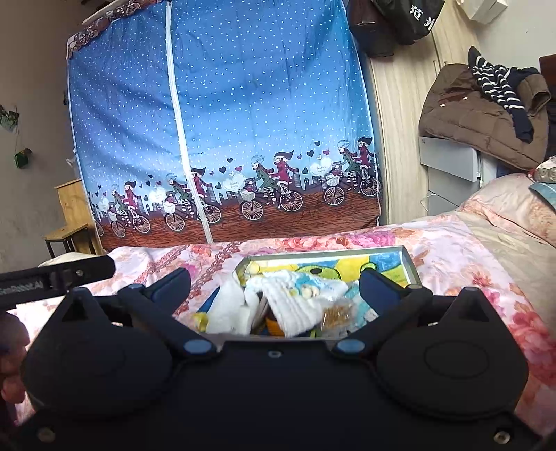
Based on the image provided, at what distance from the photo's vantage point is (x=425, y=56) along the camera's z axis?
864 mm

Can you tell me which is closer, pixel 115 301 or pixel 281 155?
pixel 115 301

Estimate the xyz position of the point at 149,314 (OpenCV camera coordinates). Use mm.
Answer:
(-42, 27, 71)

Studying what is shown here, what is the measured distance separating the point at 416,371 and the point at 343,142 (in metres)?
1.053

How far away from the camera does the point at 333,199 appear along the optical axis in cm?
106.2

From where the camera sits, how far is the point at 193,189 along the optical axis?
3.342 ft

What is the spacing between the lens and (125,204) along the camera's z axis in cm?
102.8

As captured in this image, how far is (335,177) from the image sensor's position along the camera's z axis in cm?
103.9

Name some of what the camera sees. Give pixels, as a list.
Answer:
- small yellowish packet [335, 314]

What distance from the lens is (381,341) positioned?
0.201 feet

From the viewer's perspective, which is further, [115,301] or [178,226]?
[178,226]

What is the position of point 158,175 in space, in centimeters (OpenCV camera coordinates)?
(-51.8, -22.0, 99.7)

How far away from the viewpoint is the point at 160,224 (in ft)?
3.466

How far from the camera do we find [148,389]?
4.2 cm

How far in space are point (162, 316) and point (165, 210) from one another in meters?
1.077

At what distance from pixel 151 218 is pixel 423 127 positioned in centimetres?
124.5

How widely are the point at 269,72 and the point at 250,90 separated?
0.346ft

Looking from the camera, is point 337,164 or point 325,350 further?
point 337,164
